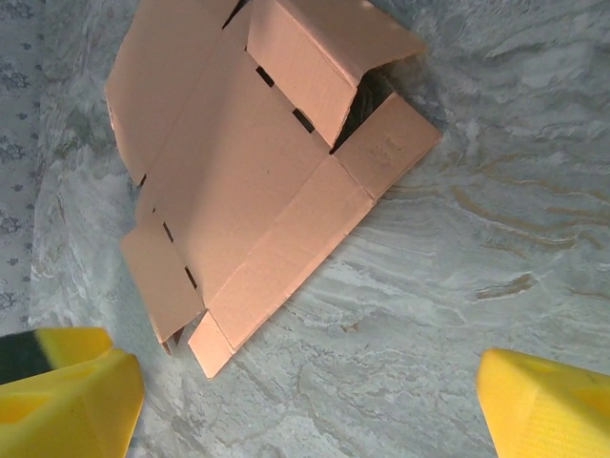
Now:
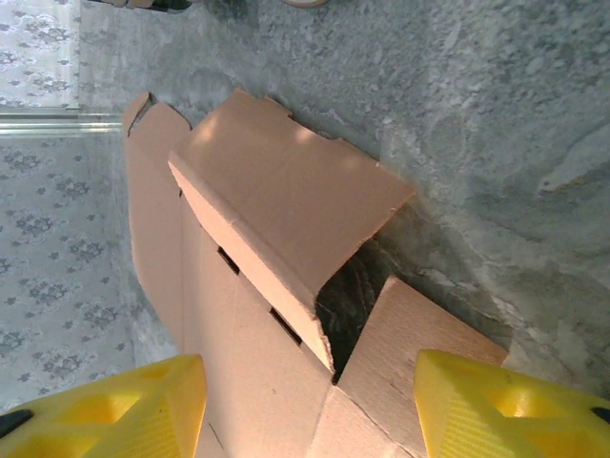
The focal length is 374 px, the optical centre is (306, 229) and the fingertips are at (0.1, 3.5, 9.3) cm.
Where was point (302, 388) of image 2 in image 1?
[298, 163]
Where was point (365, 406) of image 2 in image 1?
[349, 165]
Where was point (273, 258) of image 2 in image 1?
[333, 46]
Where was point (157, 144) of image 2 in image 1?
out of view
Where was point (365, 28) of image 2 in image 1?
out of view
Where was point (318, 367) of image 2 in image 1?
[321, 146]
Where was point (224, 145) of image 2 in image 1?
out of view
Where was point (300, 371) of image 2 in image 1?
[302, 151]
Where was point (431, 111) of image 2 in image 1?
[450, 10]
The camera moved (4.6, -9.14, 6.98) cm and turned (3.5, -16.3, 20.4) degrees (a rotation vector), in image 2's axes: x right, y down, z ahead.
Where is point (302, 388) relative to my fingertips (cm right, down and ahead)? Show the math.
Same point in image 1: (298, 163)
Lens distortion: small
Corrected for the turn = (298, 163) rotated by (-3.5, 16.3, -20.4) degrees = (385, 173)
Disparity in y = 173 - 388 = -215 px
Pixels from centre = 173 - 229 = -56 px
Depth = (focal length * move down - pixels from centre * move ahead) / disparity = (374 * (-9.14) - (-56) * 6.98) / (-215) = (-3418.36 - (-390.88)) / (-215) = -3027.48 / (-215) = 14.1 cm
Right of the camera = (x - centre x) * depth / focal length = (302 - 306) * 14.1 / 374 = -0.2 cm
Down from the camera = (y - centre y) * depth / focal length = (388 - 229) * 14.1 / 374 = 6.0 cm
Offset = (right, down, depth) - fingertips = (-0.2, 6.0, 14.1) - (0.1, 3.5, 9.3) = (-0.3, 2.5, 4.8) cm
Between the fingers? no
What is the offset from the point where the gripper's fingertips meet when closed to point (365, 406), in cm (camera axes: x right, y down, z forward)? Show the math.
Same point in image 1: (349, 165)
Lens distortion: small
Corrected for the turn = (349, 165) rotated by (-3.5, 16.3, -20.4) degrees = (437, 153)
Disparity in y = 153 - 406 = -253 px
Pixels from centre = 153 - 229 = -76 px
Depth = (focal length * move down - pixels from centre * move ahead) / disparity = (374 * (-9.14) - (-76) * 6.98) / (-253) = (-3418.36 - (-530.48)) / (-253) = -2887.88 / (-253) = 11.4 cm
Right of the camera = (x - centre x) * depth / focal length = (365 - 306) * 11.4 / 374 = 1.8 cm
Down from the camera = (y - centre y) * depth / focal length = (406 - 229) * 11.4 / 374 = 5.4 cm
Offset = (right, down, depth) - fingertips = (1.8, 5.4, 11.4) - (0.1, 3.5, 9.3) = (1.7, 1.9, 2.1) cm
Between the fingers? no
